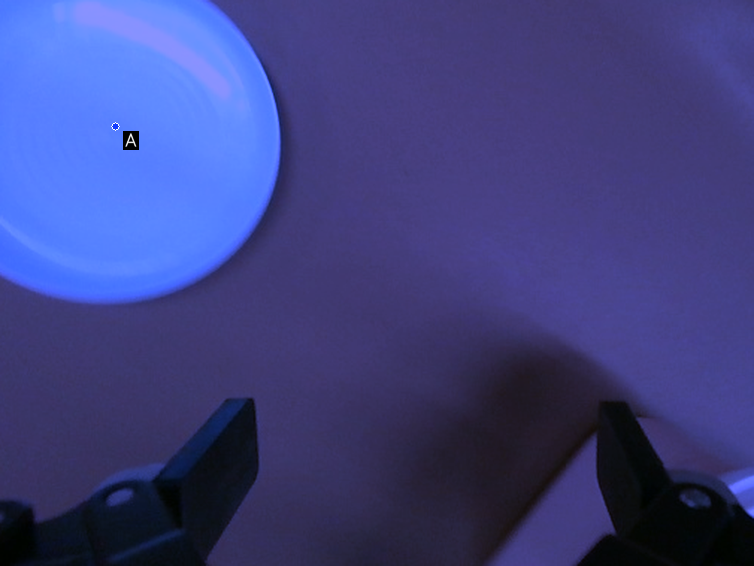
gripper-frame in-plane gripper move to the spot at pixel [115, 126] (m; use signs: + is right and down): -0.191, -0.098
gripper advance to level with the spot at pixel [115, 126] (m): 0.176
